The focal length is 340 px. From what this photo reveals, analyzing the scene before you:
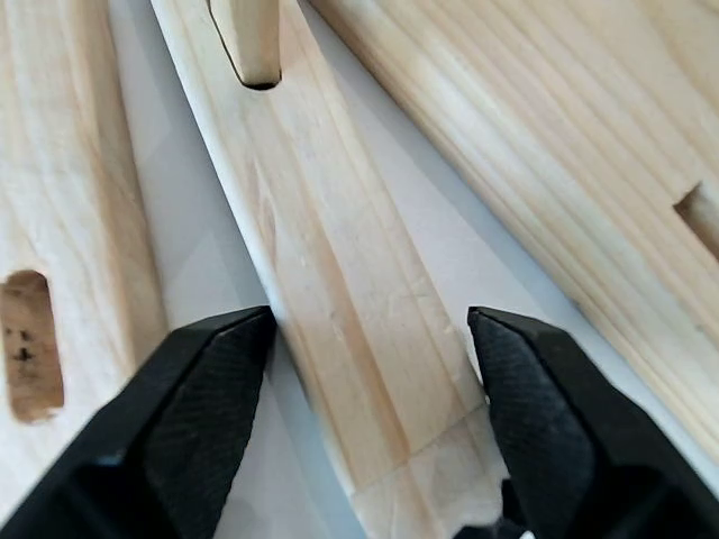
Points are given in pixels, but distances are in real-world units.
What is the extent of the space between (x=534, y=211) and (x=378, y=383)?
7.6 cm

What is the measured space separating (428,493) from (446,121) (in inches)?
4.41

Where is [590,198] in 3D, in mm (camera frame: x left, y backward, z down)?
(-62, -95, -26)

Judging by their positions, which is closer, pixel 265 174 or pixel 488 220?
pixel 265 174

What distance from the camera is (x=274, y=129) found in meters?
0.09

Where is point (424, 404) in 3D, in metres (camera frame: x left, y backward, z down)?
(-0.014, -0.084, 0.028)

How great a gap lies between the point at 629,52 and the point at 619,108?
1.9cm

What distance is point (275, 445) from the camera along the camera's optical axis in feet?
0.32

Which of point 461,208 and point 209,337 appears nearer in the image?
point 209,337

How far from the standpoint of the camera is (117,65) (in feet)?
0.39

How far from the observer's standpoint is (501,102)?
0.10 meters

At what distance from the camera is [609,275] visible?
0.10 metres

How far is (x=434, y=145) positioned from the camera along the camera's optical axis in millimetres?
128

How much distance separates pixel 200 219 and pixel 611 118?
0.401 feet

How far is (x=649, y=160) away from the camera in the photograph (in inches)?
3.56

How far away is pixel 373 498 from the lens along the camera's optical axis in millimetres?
77

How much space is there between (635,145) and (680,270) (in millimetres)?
36

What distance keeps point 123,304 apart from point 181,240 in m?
0.03

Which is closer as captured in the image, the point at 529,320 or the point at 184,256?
the point at 529,320

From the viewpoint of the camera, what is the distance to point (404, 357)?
3.40 inches

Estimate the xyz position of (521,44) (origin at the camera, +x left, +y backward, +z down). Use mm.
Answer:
(-43, -95, -70)
